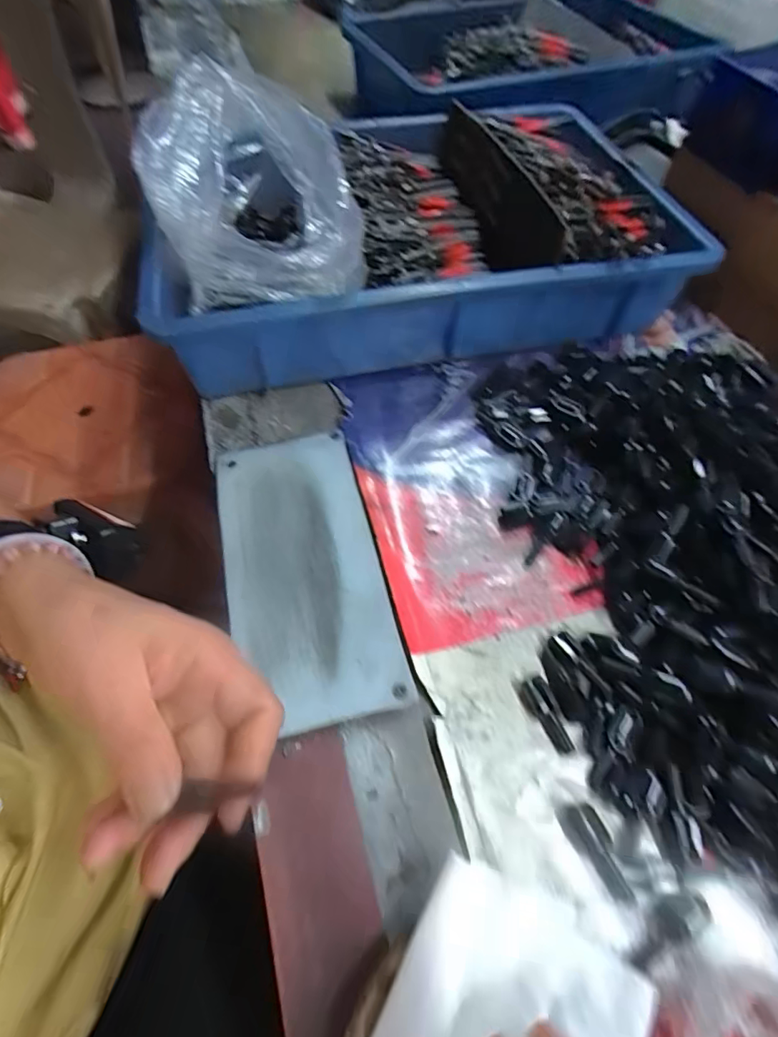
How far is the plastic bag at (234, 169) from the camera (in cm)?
37.3
